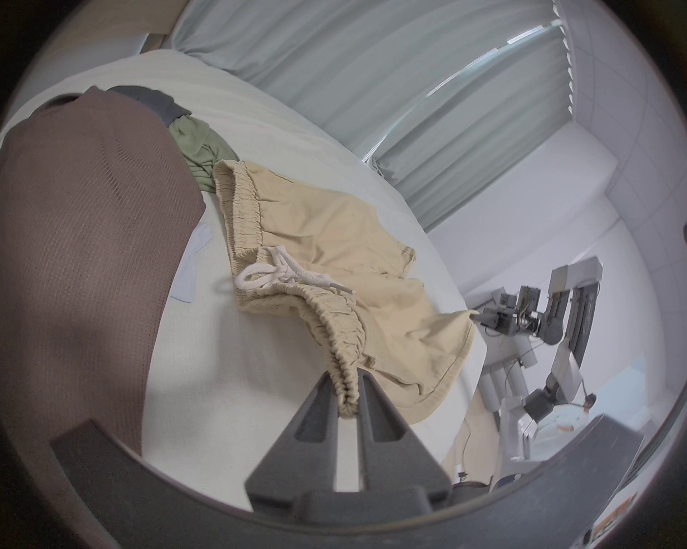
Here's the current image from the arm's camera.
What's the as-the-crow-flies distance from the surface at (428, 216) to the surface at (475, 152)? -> about 0.855m
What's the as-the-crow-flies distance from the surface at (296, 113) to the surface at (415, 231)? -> about 0.952m
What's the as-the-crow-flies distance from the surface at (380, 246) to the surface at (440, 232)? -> about 2.063m
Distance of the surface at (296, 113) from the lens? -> about 0.807m
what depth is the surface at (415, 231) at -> about 1.006m
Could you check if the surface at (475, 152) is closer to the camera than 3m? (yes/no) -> yes
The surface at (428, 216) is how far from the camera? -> about 1.960m
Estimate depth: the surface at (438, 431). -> about 0.230m
